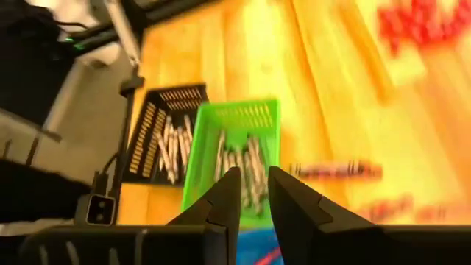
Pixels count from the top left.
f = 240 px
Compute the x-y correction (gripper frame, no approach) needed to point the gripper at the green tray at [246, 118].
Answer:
It's 0.7 cm to the right and 4.1 cm down.
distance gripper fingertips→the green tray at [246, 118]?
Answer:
Around 22.8 cm, I'd say.
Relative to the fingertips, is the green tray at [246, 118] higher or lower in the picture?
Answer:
In the picture, the green tray at [246, 118] appears higher than the fingertips.
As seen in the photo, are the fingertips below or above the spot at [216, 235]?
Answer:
The fingertips appear above the spot at [216, 235] in the photo.
